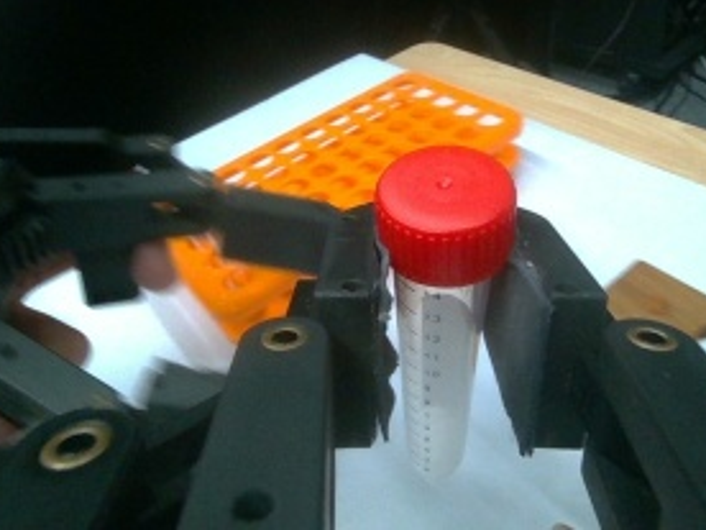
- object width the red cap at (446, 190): 0.7 in
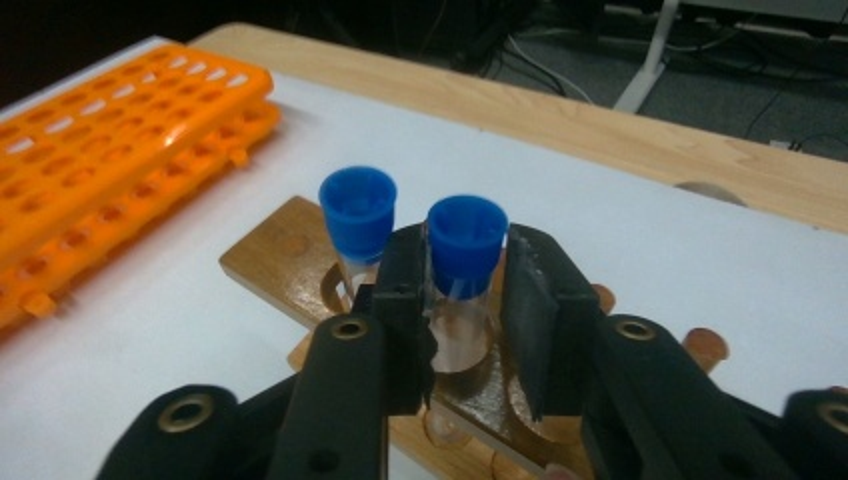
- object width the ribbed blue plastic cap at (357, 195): 0.5 in
